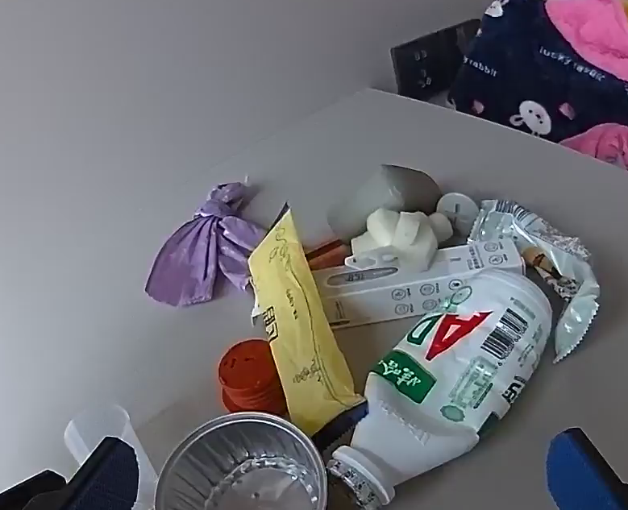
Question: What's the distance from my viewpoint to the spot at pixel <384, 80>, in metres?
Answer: 0.61

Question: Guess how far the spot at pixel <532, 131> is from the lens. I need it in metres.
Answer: 0.53

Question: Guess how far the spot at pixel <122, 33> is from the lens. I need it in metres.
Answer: 0.41

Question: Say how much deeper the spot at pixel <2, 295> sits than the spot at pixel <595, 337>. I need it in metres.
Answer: 0.20

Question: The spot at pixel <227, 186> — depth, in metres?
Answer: 0.44

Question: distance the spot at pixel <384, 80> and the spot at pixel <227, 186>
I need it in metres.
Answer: 0.29

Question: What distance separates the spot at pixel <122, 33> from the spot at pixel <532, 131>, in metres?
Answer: 0.45

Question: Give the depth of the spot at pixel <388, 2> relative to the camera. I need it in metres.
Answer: 0.56

